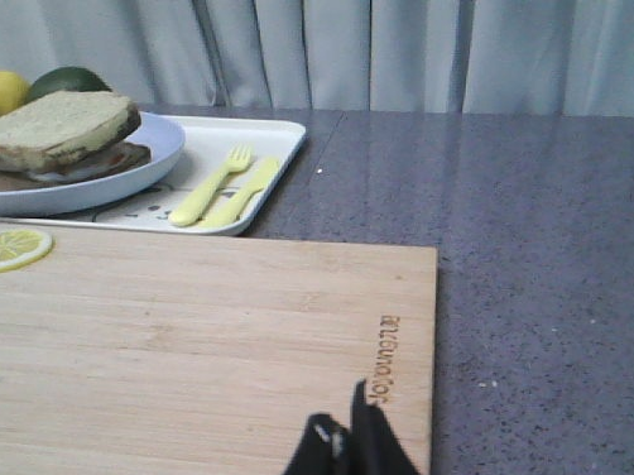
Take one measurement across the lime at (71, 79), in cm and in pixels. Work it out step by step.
Actual size ≈ 6.8 cm
Endpoints: (31, 86), (98, 76)
Size in pixels = √((98 − 31)² + (86 − 76)²) = 68 px
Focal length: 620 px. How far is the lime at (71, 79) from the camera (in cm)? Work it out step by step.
Distance = focal length × actual size / size in pixels = 620 × 6.8 / 68 = 62.0 cm
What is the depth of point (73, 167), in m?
0.467
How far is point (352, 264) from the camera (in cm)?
38.9
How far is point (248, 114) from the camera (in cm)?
73.7
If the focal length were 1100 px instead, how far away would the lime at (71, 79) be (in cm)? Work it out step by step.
Distance = focal length × actual size / size in pixels = 1100 × 6.8 / 68 = 110.0 cm
